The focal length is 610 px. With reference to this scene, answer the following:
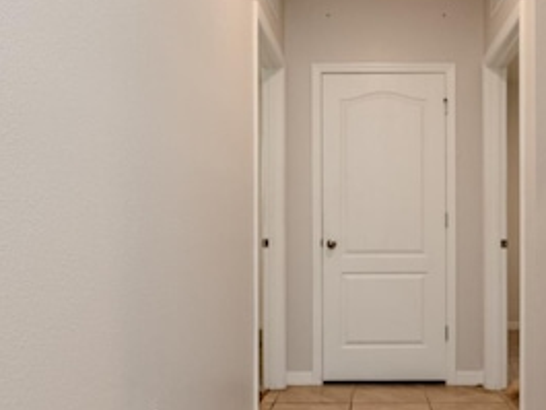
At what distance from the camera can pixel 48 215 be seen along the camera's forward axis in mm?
1082

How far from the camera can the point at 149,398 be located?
1.49 m

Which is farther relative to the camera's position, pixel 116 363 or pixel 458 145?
pixel 458 145

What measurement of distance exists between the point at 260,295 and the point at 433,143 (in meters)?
1.42

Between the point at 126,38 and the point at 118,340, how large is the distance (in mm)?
657

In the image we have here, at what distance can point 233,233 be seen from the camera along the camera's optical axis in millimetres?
2430

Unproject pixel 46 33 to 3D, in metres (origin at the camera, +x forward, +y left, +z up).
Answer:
(1.09, 0.36, 0.28)

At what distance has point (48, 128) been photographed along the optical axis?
1.09 metres

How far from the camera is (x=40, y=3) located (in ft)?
3.53

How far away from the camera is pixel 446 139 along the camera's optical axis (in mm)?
3660

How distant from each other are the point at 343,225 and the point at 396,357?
894mm

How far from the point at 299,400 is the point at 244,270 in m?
1.19

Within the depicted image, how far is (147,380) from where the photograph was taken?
1478mm

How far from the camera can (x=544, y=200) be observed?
249 centimetres

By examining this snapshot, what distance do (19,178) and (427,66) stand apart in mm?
3107

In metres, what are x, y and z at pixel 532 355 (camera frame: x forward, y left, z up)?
(2.48, -1.14, -0.66)

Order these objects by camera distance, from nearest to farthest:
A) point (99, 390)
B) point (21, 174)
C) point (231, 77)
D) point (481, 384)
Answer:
1. point (21, 174)
2. point (99, 390)
3. point (231, 77)
4. point (481, 384)

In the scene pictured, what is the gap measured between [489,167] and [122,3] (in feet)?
8.53

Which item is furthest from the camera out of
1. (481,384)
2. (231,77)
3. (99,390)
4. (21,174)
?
(481,384)

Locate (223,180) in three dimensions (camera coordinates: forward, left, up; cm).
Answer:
(228, 16, 8)

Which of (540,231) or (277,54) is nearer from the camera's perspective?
(540,231)

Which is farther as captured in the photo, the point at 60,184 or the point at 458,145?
the point at 458,145

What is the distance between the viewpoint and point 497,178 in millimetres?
3401
